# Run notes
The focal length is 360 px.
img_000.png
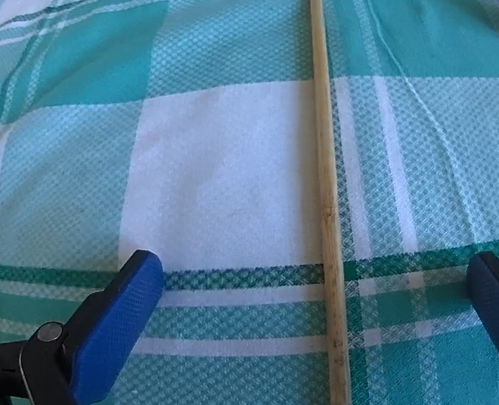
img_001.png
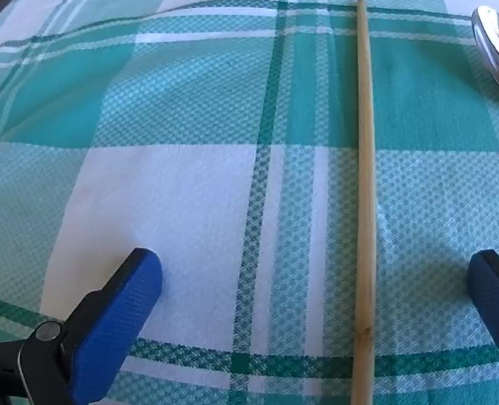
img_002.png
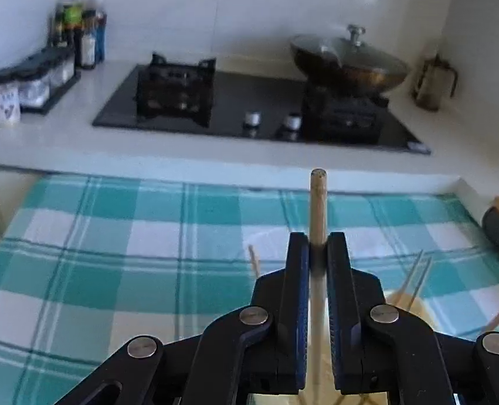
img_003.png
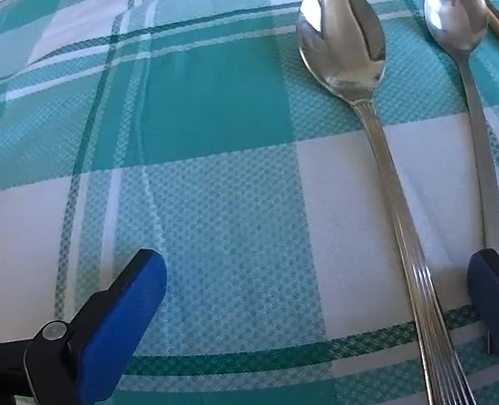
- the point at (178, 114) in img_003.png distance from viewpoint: 15.5 cm
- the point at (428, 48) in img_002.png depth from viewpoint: 106.8 cm
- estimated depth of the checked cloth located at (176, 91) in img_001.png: 15.8 cm
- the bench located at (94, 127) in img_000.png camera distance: 14.7 cm
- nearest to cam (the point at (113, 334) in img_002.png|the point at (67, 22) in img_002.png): the point at (113, 334) in img_002.png
